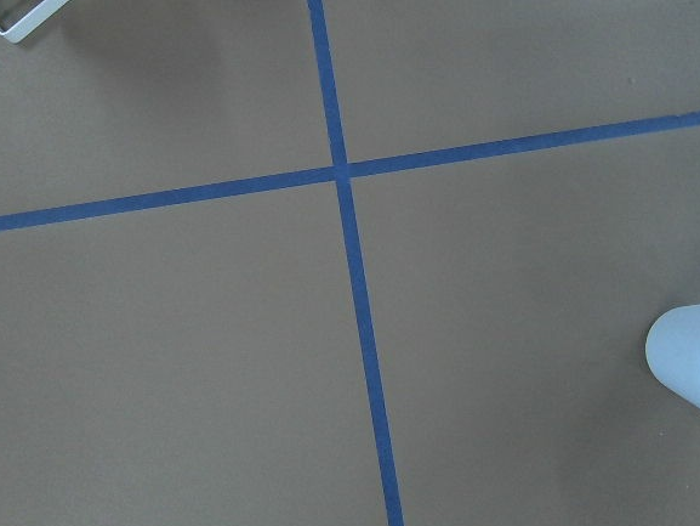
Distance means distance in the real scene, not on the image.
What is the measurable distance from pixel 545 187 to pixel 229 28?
23.9 centimetres

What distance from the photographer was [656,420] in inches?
14.95

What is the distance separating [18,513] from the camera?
0.376m

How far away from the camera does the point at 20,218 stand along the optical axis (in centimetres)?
37.8

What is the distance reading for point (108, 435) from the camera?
377mm

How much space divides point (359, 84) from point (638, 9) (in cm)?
19.9

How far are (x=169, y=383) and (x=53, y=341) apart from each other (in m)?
0.081

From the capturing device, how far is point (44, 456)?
37.7 cm

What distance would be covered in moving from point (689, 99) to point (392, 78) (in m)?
0.205

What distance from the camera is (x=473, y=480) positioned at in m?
0.379

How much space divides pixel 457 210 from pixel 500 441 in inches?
6.20

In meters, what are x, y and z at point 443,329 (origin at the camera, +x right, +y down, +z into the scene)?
(0.063, 0.045, 0.379)

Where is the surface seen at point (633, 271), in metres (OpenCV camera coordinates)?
(0.193, 0.006, 0.380)

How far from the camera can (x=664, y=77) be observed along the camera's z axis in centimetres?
38.2

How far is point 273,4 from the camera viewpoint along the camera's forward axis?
1.249 ft

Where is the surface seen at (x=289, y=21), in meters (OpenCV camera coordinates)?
(-0.041, -0.164, 0.381)

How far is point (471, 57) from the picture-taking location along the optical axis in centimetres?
38.1

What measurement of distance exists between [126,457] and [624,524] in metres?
0.336
